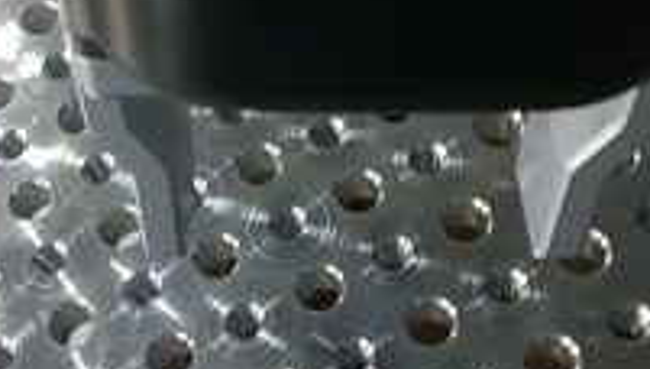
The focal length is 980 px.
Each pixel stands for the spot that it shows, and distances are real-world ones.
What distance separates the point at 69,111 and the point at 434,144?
0.244 ft

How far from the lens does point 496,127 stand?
7.23 inches

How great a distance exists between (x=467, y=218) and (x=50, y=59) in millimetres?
93

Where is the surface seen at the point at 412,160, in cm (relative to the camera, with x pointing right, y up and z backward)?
(1.6, 0.4, -18.2)

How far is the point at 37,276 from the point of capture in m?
0.180

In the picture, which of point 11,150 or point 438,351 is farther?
point 11,150

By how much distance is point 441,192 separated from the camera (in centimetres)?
17.7

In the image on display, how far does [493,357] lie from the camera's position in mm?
161

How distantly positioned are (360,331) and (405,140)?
3.8 centimetres

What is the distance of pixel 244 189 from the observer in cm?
18.3

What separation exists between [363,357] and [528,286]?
1.19 inches

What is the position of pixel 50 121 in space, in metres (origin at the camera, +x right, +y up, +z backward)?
(-0.056, 0.013, -0.197)

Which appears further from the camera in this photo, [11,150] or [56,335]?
[11,150]

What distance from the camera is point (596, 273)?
0.545 feet

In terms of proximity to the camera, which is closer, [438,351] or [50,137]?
[438,351]

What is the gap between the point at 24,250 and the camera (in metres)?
0.183

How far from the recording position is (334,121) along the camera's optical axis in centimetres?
18.7

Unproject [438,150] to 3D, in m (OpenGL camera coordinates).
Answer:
(0.021, 0.006, -0.182)

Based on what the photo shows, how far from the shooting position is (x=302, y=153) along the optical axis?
0.185m

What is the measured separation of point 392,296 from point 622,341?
0.124ft
